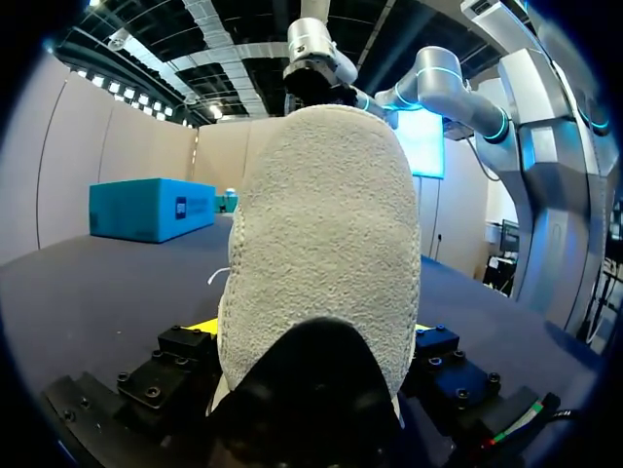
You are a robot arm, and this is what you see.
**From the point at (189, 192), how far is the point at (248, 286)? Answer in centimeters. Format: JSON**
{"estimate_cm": 54.3}

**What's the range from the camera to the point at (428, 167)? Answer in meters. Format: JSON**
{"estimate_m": 1.380}

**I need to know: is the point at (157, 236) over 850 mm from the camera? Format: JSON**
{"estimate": false}

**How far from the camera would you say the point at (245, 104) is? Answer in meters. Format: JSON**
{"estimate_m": 4.643}

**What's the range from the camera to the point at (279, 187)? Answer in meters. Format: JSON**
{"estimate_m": 0.062}

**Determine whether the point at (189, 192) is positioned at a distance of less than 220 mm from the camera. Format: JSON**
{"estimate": false}

